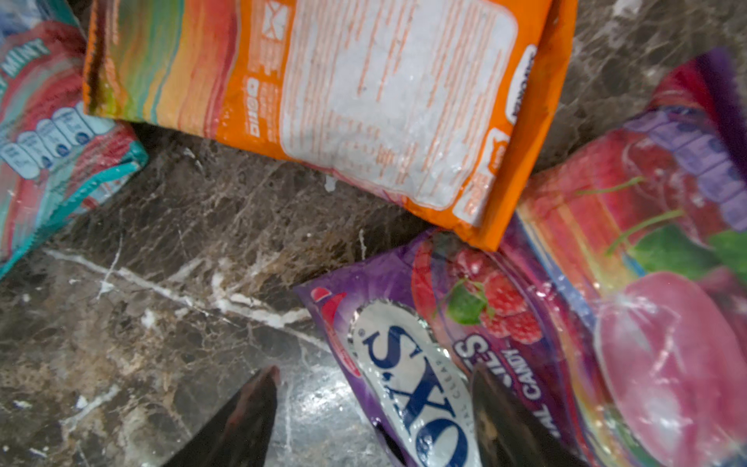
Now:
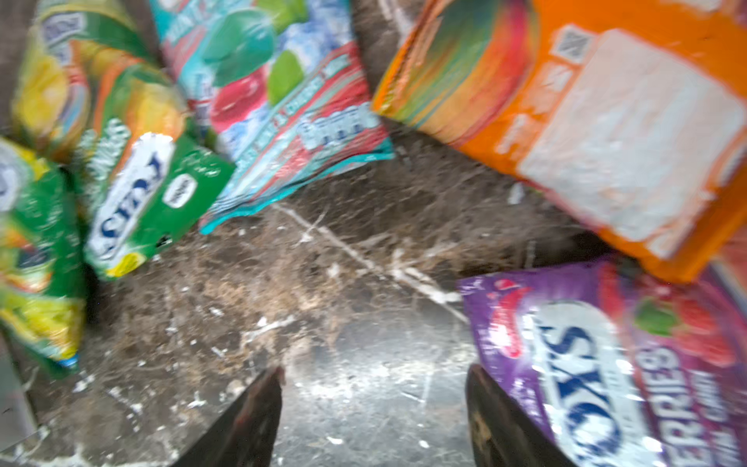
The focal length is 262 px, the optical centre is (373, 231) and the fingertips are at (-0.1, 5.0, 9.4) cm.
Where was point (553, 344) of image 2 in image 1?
[381, 359]
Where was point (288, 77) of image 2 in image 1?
out of view
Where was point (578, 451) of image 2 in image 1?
out of view
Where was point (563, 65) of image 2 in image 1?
[274, 2]
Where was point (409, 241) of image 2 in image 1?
[226, 262]
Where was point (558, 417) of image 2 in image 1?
[410, 448]
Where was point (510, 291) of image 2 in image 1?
[324, 302]
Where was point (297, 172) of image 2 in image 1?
[37, 210]
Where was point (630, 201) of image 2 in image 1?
[411, 162]
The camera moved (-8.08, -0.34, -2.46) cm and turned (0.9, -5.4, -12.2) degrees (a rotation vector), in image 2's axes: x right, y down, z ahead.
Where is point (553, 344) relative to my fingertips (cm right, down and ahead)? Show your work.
Same point in image 1: (381, 359)
Lens distortion: small
With the camera's turn undone = (381, 359) rotated by (-0.9, 5.4, 12.2) degrees = (378, 366)
Disparity in x = 378 - 553 = -175 px
Pixels from centre = 378 - 373 = 5 px
Depth = (focal length * move right - pixels from centre * move ahead) / disparity = (262 * (-8.08) - 5 * (-2.46)) / (-175) = (-2116.96 - (-12.3)) / (-175) = -2104.66 / (-175) = 12.0 cm
Right of the camera: about 8.3 cm
Down from the camera: about 4.9 cm
Offset = (right, down, depth) - fingertips = (8.3, 4.9, 12.0) - (-0.1, 5.0, 9.4) = (8.4, -0.1, 2.6) cm
Between the fingers? no
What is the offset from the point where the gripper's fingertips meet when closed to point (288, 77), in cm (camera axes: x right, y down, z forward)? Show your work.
Same point in image 1: out of view, so can't triangulate
Depth: about 12.9 cm
Right of the camera: about -4.2 cm
Down from the camera: about -7.1 cm
Offset = (right, down, depth) - fingertips = (-4.2, -7.1, 12.9) - (-0.1, 5.0, 9.4) = (-4.1, -12.1, 3.5) cm
Between the fingers? no
